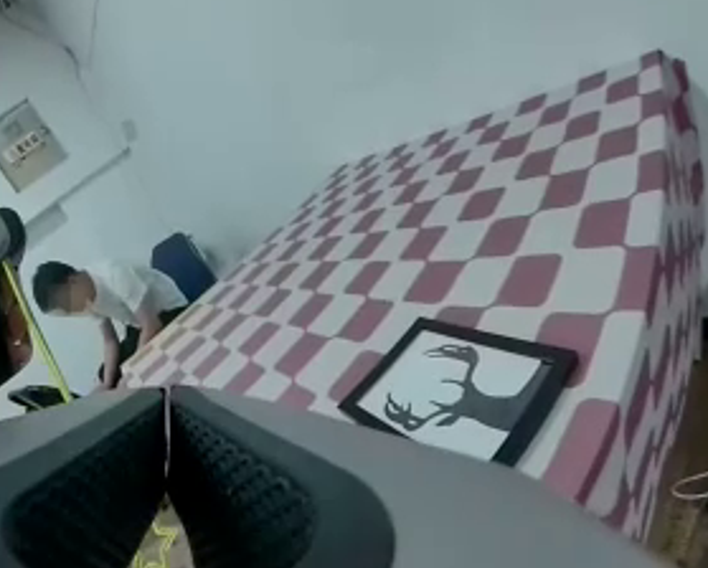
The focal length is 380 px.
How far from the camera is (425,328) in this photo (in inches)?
20.11

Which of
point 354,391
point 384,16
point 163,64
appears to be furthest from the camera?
point 163,64

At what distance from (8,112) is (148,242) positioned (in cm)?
144.6

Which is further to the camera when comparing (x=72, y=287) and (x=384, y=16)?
(x=72, y=287)

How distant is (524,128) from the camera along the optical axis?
781mm

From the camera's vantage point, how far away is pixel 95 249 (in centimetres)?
224.7

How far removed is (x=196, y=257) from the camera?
2.04 m

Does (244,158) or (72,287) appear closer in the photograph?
(72,287)

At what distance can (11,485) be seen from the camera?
0.154ft

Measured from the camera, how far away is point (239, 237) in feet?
7.76

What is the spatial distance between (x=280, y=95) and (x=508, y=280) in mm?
1084

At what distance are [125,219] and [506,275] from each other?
2611mm

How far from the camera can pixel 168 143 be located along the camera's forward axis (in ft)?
6.56

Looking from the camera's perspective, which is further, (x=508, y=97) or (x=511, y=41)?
(x=508, y=97)

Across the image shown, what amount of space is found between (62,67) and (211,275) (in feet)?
6.47

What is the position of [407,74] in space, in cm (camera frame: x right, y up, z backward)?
(17.5, 53.3, -98.0)

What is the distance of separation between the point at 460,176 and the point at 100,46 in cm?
213.9

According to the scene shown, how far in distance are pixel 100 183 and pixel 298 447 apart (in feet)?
9.32

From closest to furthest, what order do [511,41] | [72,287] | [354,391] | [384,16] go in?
[354,391]
[511,41]
[384,16]
[72,287]

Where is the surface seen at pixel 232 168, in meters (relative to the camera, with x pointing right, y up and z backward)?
(-0.581, 0.575, -1.811)

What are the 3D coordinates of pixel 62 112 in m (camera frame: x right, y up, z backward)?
(-1.974, 1.190, -1.954)

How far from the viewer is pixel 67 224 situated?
6.850ft

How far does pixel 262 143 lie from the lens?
5.023 feet
